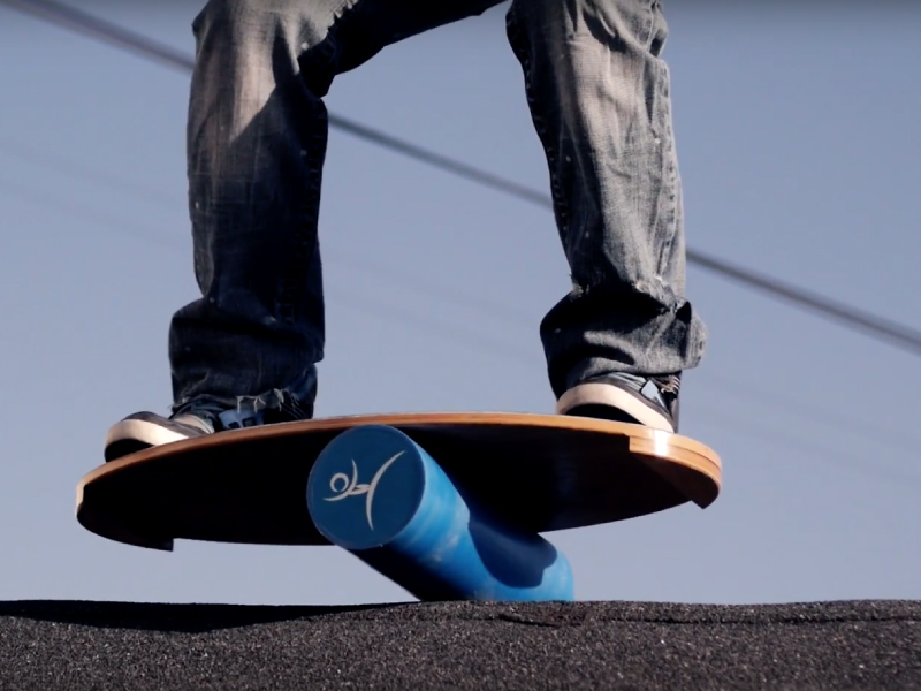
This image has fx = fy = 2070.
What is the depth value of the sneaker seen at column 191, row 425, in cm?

~263.8 cm

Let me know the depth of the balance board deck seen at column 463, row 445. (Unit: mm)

~2443 mm

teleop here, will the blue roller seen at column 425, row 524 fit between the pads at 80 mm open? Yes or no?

no

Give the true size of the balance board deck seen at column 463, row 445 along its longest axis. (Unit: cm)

~78.0 cm

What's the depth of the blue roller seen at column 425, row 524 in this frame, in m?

~2.321 m

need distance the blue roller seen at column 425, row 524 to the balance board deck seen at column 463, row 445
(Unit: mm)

~154 mm

